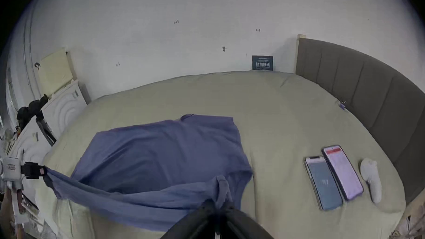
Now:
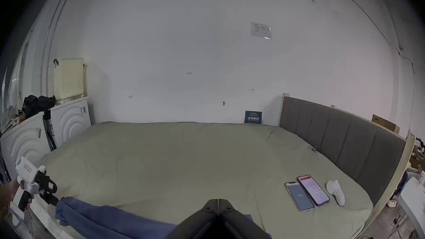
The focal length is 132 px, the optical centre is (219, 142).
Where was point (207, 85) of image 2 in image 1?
[200, 31]
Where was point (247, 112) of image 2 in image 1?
[254, 57]
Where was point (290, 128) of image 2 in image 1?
[309, 76]
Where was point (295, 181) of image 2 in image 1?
[319, 154]
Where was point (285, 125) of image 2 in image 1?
[303, 72]
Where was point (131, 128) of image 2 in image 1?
[121, 98]
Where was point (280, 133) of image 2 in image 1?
[298, 83]
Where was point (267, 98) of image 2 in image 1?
[278, 40]
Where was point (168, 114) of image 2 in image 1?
[161, 73]
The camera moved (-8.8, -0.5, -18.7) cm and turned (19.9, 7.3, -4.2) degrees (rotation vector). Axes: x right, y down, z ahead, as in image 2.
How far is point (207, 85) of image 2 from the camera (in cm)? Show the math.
Match in image 1: (200, 31)
Lens distortion: too large to triangulate
Depth by eye ≈ 115.2 cm
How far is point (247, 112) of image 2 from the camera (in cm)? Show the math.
Match in image 1: (254, 57)
Lens distortion: too large to triangulate
Depth by eye ≈ 128.2 cm
